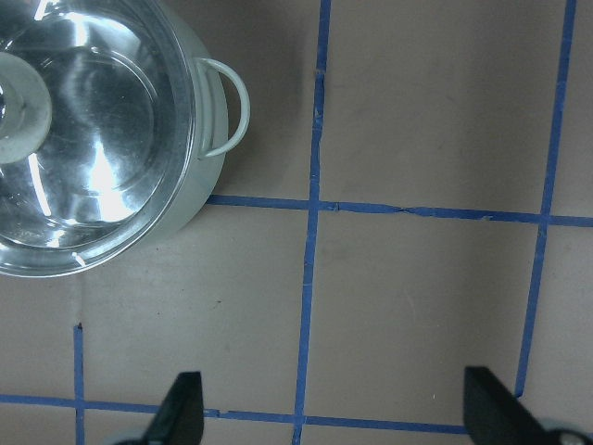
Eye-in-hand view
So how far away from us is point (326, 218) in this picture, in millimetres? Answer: 446 mm
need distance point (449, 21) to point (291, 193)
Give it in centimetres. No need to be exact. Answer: 23 cm
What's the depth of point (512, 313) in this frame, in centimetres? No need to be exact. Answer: 46 cm
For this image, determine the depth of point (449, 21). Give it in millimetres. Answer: 417 mm
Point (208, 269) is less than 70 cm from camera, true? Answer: yep
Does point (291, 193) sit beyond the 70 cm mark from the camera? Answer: nope
